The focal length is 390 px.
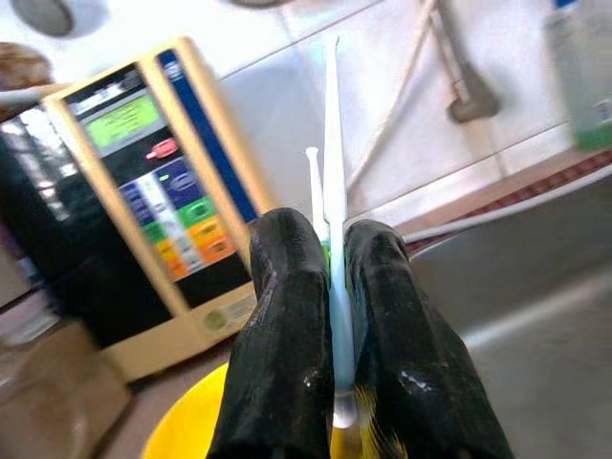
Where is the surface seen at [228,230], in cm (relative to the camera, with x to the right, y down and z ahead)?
(-7.3, 0.2, 34.9)

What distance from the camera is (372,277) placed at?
0.073 m

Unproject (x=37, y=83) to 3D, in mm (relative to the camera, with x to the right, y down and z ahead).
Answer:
(-268, -144, 378)

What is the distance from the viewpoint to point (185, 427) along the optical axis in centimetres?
22.3

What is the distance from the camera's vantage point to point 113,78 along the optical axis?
1.049 ft

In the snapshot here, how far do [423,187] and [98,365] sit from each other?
1.384ft

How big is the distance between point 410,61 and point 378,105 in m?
0.064

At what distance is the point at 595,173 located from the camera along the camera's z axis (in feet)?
1.378

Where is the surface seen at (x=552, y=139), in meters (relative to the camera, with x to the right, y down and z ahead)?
(0.323, -0.120, 0.507)

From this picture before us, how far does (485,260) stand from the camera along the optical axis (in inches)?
17.55

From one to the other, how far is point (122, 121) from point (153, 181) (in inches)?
2.17

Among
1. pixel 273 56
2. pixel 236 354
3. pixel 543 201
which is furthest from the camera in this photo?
pixel 273 56

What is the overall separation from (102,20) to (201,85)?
0.238 metres

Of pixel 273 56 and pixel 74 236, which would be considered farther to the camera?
pixel 273 56

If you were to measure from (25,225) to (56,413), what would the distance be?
0.165 m

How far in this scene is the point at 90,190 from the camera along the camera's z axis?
33.5 centimetres

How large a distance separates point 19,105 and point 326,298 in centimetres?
38.3

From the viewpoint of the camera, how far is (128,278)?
0.352m

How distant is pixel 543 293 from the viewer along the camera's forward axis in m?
0.456

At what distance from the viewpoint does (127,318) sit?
0.361m

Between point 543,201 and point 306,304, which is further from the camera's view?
point 543,201

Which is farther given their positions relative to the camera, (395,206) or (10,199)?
(395,206)

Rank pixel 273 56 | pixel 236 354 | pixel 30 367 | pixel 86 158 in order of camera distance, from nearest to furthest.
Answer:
pixel 236 354
pixel 30 367
pixel 86 158
pixel 273 56
